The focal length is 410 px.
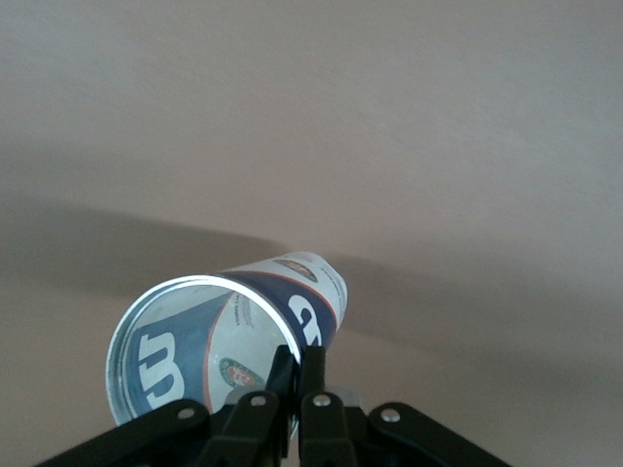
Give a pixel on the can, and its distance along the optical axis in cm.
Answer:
(206, 344), 21.9 cm

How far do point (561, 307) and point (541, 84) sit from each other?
0.795 ft

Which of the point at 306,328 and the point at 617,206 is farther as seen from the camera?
the point at 617,206

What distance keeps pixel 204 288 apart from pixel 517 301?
0.363 meters

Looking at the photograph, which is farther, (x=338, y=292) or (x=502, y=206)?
(x=502, y=206)

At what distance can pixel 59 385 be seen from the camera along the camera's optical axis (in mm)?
419

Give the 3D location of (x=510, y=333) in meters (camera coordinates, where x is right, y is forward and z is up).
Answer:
(0.222, 0.452, -0.111)

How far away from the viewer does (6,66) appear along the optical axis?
0.350 metres

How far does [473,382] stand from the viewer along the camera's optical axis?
18.20 inches

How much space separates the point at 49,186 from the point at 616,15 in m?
0.551

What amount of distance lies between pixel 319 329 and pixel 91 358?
332mm

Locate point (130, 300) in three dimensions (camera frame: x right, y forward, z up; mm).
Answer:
(-175, 406, -65)

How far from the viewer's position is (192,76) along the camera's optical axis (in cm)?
36.3

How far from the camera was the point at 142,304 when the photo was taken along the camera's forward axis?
17.6 cm

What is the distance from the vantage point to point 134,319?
0.179m

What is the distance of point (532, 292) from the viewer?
443 millimetres

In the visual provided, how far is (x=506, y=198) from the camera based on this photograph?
41.4 centimetres

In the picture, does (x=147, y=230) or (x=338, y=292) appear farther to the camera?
(x=147, y=230)
